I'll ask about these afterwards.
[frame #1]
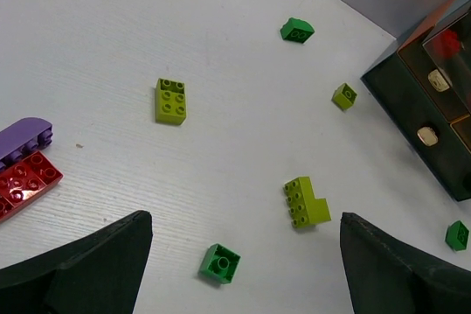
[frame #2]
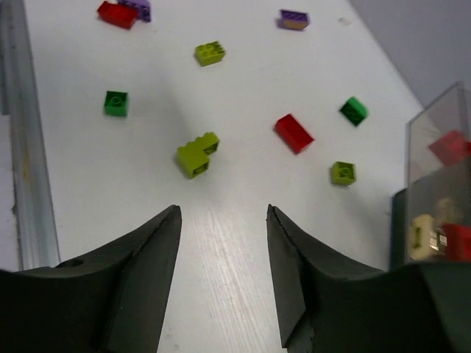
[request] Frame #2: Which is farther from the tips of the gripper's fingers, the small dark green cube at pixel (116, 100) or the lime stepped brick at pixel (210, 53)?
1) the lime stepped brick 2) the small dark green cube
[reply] 1) the lime stepped brick
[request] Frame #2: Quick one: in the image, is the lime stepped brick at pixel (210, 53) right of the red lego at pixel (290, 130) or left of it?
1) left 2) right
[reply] 1) left
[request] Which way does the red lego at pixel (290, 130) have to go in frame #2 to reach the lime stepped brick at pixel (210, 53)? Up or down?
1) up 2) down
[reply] 1) up
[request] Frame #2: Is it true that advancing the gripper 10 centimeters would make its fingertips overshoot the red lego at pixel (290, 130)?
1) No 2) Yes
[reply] 1) No
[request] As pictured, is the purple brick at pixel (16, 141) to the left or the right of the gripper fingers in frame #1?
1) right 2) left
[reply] 2) left
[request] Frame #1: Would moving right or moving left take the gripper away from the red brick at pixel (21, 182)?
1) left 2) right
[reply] 2) right
